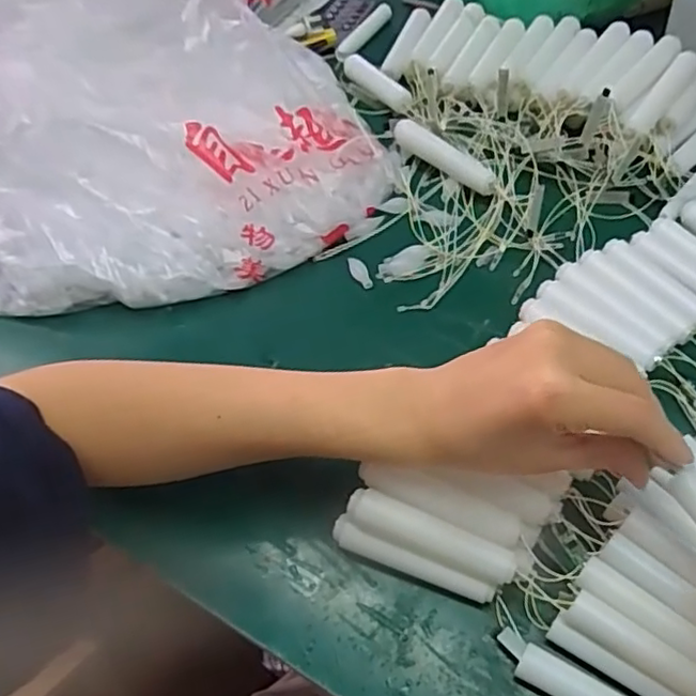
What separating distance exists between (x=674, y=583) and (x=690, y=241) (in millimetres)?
252

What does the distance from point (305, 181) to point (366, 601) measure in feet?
0.983

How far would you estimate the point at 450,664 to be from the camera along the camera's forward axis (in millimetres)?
293

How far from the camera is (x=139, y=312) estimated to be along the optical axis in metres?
0.487

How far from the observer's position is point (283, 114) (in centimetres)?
49.8

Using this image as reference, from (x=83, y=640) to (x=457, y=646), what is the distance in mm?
169

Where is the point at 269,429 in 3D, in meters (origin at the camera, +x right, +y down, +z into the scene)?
(-0.034, 0.041, 0.316)

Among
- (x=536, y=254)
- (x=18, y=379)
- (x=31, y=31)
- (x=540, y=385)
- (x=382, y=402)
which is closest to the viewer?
(x=540, y=385)

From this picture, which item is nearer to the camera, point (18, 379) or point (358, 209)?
point (18, 379)

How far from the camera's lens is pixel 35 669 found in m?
0.275

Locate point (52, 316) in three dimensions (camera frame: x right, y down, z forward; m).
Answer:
(-0.192, -0.014, 0.492)

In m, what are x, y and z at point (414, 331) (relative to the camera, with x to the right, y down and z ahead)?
(0.048, -0.008, 0.444)

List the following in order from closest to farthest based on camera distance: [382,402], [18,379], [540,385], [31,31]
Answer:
[540,385] → [382,402] → [18,379] → [31,31]

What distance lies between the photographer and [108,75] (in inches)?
21.17

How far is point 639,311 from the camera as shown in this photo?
0.393m

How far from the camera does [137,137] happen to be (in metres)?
0.487

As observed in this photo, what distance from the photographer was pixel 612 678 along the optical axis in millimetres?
267

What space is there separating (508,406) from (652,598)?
121 mm

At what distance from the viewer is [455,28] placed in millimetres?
589

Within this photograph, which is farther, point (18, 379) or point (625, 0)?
point (625, 0)

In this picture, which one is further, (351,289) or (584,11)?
(584,11)

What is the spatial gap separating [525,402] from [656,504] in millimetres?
119

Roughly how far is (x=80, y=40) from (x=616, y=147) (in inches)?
15.23
